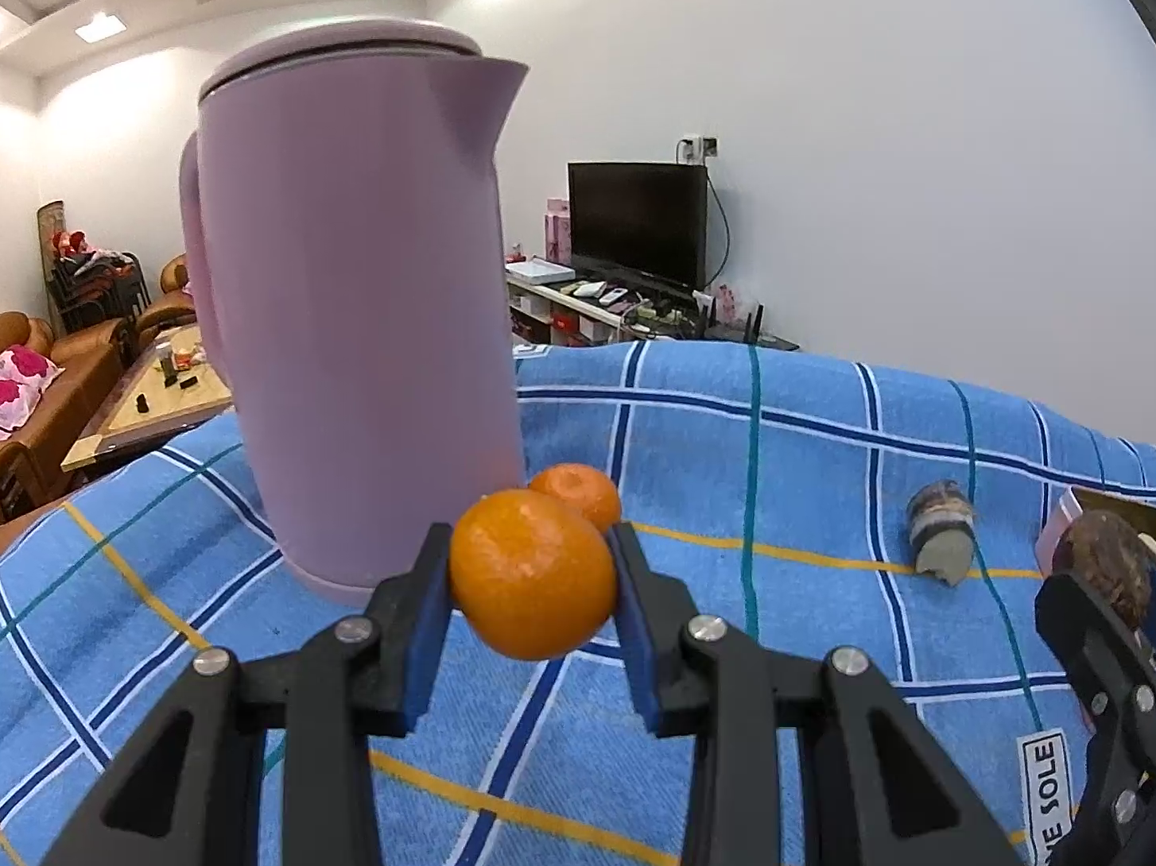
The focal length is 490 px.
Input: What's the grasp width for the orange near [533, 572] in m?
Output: 0.033 meters
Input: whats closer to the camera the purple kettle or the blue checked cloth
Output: The purple kettle
